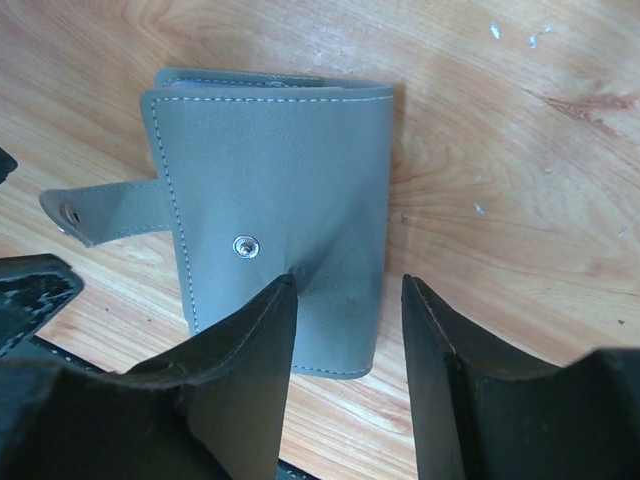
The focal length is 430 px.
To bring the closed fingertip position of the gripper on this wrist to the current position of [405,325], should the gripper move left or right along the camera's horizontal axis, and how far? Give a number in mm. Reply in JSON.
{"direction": "right", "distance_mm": 24}

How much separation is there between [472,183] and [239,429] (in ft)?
0.336

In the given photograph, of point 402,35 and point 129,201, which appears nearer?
point 402,35

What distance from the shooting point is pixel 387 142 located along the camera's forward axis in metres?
0.131

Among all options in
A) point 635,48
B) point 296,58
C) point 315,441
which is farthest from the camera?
point 315,441

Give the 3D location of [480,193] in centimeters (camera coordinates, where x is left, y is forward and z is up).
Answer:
(-5.3, 13.8, 1.5)

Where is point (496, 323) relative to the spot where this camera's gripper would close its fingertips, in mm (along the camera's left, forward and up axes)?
(-61, 5, -14)

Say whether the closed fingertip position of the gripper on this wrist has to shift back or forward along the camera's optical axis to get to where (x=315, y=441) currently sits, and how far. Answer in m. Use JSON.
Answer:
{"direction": "forward", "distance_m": 0.056}

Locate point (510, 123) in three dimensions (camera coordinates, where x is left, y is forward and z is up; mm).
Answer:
(-58, 127, 36)

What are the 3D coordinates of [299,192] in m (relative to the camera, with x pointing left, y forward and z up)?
(0.006, 0.135, 0.015)

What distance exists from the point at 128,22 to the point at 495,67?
4.83 inches

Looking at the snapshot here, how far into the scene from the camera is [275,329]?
0.110 m

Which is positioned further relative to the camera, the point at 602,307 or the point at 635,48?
the point at 602,307

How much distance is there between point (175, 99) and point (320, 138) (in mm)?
44

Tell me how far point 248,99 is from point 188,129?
0.021 m

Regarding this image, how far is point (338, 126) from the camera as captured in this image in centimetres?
12.4

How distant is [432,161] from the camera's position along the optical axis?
138 mm

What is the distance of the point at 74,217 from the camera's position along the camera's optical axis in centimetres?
15.2

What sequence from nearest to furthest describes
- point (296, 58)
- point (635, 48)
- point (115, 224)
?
point (635, 48) < point (296, 58) < point (115, 224)

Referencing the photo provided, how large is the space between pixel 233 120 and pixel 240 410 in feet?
0.274

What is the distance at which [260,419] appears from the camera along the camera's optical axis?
3.68 inches

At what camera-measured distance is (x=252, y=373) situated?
86mm

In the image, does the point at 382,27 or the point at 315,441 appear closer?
the point at 382,27

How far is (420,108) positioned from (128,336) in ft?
0.561

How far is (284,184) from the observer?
0.135m

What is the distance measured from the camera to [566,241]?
0.136 m

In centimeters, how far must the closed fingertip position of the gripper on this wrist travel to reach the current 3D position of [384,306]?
2.8
